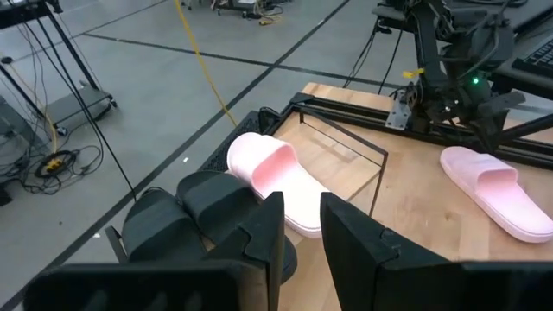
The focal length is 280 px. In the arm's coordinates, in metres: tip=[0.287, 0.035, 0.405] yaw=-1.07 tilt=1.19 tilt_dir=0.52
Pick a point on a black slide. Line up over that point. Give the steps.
Black slide: at (160, 233)
Spot straight below the gripper: below the image
Offset right in the image ~ -0.175 m
Offset up in the image ~ 0.133 m
Image right, in the arm's axes = (cos(yaw), sin(yaw)) = (cos(-1.07), sin(-1.07)) = (0.480, -0.877)
Image up, in the arm's axes = (-sin(yaw), cos(yaw)) = (0.877, 0.480)
Move = offset right * image right + offset up * image up = -0.175 * (0.480, -0.877) + 0.133 * (0.877, 0.480) = (0.033, 0.217) m
Goal = tip + move = (0.287, 0.035) + (0.033, 0.217) = (0.320, 0.252) m
Length of the move = sqrt(0.033**2 + 0.217**2) = 0.219 m
Lined up to begin with (within 0.02 m)? 0.219 >= 0.02, so no
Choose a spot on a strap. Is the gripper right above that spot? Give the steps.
Strap: at (160, 215)
Spot straight below the gripper: below the image
Offset right in the image ~ -0.184 m
Offset up in the image ~ 0.162 m
Image right, in the arm's axes = (cos(yaw), sin(yaw)) = (cos(-1.07), sin(-1.07)) = (0.480, -0.877)
Image up, in the arm's axes = (-sin(yaw), cos(yaw)) = (0.877, 0.480)
Move = offset right * image right + offset up * image up = -0.184 * (0.480, -0.877) + 0.162 * (0.877, 0.480) = (0.054, 0.239) m
Goal = tip + move = (0.287, 0.035) + (0.054, 0.239) = (0.341, 0.274) m
Length of the move = sqrt(0.054**2 + 0.239**2) = 0.245 m
Lined up (within 0.02 m)? 0.245 >= 0.02, so no
